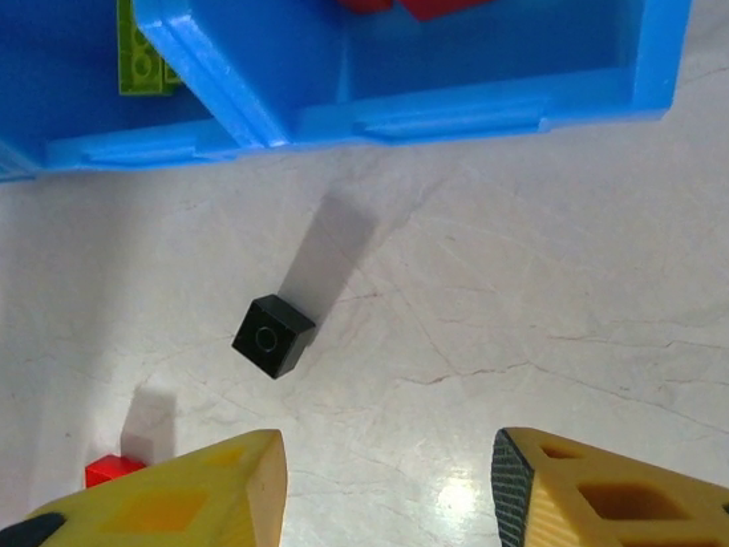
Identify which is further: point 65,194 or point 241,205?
point 65,194

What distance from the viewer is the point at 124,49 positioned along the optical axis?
297 millimetres

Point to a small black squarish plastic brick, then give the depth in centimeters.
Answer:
(274,336), 27.3 centimeters

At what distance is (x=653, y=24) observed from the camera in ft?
0.466

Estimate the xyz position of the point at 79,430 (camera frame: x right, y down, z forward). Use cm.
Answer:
(-20.3, 11.2, 37.8)

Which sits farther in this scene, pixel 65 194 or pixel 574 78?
pixel 65 194

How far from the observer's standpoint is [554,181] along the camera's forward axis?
0.229 metres

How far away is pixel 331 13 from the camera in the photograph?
0.243 m

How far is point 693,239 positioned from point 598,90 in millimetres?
87

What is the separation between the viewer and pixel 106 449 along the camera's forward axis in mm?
369

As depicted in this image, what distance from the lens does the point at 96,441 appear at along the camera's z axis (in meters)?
0.372

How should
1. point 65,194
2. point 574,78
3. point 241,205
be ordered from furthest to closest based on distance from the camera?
point 65,194 > point 241,205 > point 574,78

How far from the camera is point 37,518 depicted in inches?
2.55

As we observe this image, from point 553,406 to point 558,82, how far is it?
0.147 metres

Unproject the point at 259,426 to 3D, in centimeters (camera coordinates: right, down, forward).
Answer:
(-6.2, 9.1, 31.3)

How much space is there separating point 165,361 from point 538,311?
0.232m

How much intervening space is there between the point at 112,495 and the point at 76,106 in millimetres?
288

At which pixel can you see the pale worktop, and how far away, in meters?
[559,286], 0.234 meters

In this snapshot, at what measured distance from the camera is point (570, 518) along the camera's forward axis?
2.39 inches
